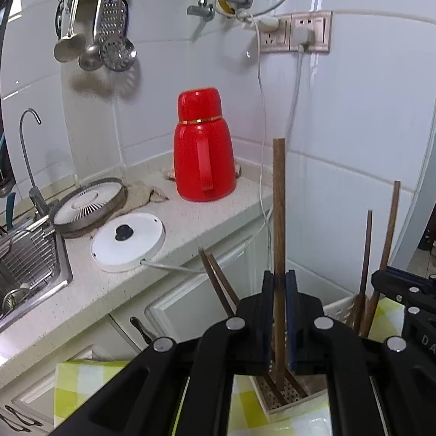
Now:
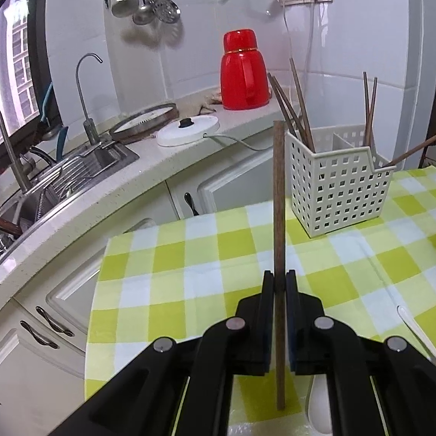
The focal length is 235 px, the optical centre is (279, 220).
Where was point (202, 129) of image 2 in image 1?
[140, 250]
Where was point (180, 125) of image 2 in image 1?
[118, 237]
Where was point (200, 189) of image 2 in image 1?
[148, 310]
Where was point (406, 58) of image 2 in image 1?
[425, 151]
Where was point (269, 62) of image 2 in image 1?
[240, 130]
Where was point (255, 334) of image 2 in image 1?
on the gripper
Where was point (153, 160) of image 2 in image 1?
[85, 297]
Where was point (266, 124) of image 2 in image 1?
[228, 230]
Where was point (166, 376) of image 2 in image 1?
on the gripper
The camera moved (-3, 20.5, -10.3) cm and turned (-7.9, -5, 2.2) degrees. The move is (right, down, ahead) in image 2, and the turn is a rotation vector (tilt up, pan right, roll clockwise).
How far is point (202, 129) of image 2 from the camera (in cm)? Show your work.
Match in image 1: (140, 250)
Lens distortion: too large to triangulate
Depth: about 44.8 cm
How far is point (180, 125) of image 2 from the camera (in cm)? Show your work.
Match in image 1: (118, 237)
Lens distortion: too large to triangulate
Depth: about 46.7 cm
